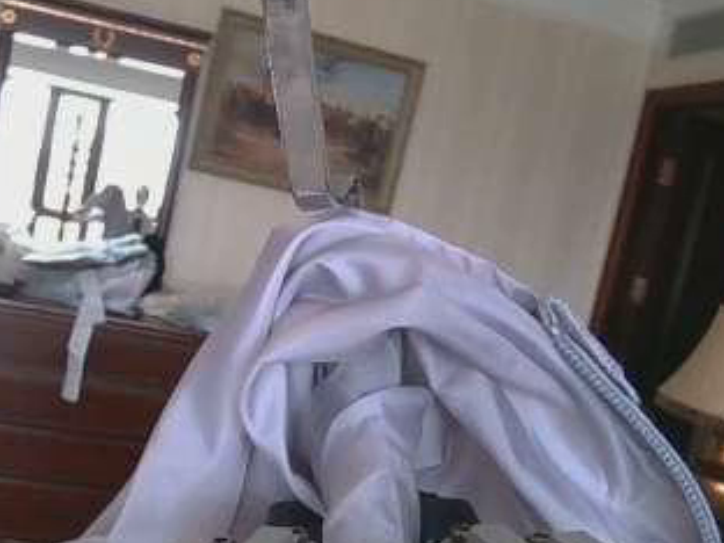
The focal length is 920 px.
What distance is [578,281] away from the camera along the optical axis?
13.003ft

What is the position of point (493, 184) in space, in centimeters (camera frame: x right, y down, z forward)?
(53.6, -35.5, 381.2)

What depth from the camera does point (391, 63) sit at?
3.628m

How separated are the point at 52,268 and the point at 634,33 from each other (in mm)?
2537

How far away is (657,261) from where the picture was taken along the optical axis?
3862 millimetres

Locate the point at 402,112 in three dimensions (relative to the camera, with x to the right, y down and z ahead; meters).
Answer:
(0.158, -0.627, 3.662)

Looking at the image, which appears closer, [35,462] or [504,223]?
[35,462]

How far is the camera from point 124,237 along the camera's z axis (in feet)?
10.981

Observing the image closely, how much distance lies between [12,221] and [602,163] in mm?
2386

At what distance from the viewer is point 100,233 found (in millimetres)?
3358

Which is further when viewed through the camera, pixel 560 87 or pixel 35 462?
pixel 560 87

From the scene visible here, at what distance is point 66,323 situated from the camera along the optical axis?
2.932 metres

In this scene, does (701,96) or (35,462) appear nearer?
(35,462)

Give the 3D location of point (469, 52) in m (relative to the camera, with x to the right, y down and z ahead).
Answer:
(0.429, -0.875, 3.720)

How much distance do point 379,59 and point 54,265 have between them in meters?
1.491

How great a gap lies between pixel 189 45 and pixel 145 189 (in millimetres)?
553

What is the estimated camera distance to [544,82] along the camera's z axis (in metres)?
3.819

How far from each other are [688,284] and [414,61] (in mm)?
1428

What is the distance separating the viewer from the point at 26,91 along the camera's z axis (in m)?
3.239

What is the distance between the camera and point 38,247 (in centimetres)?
310.3

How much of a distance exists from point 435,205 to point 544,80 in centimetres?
68.6
